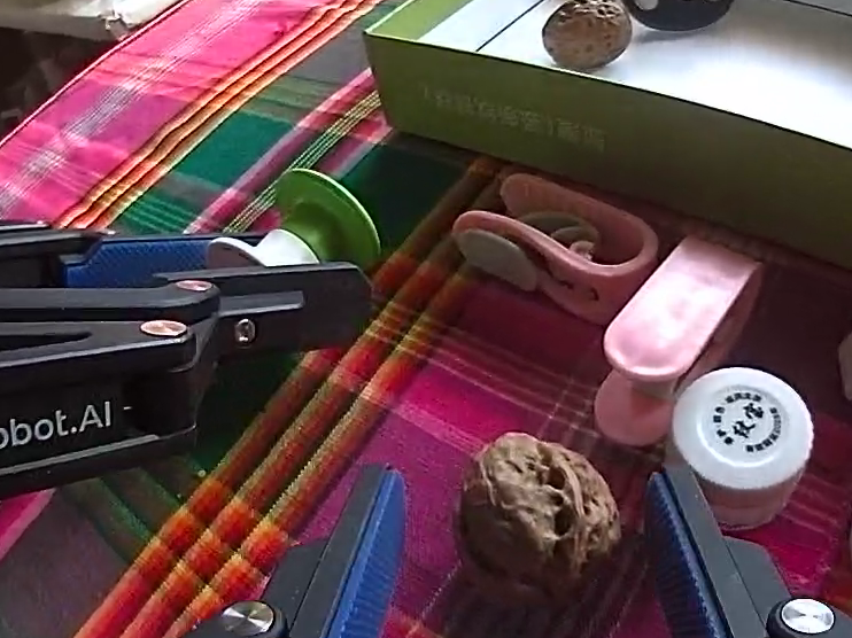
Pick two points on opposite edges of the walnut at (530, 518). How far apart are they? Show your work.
True size ≈ 2.7 cm
Edge pixels: (469, 463), (590, 572)
Size in pixels = √((590 − 469)² + (572 − 463)²) = 163 px
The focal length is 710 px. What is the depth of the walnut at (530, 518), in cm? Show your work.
Depth = focal length × true size ÷ size in pixels = 710 × 2.7 ÷ 163 = 11.8 cm
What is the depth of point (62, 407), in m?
0.08
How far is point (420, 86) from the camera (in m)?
0.20
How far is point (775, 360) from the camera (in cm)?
15.4
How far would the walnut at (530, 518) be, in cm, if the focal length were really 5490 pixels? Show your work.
Depth = focal length × true size ÷ size in pixels = 5490 × 2.7 ÷ 163 = 90.9 cm
